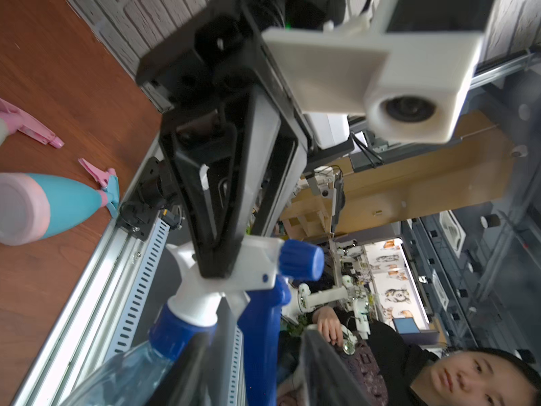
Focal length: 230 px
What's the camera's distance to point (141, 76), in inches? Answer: About 4.5 in
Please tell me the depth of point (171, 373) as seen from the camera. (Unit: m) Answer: About 0.067 m
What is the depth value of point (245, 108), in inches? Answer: About 4.3 in
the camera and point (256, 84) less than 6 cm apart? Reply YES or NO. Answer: NO
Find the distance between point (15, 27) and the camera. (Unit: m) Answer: About 0.360 m
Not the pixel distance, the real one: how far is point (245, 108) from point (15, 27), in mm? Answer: About 532 mm
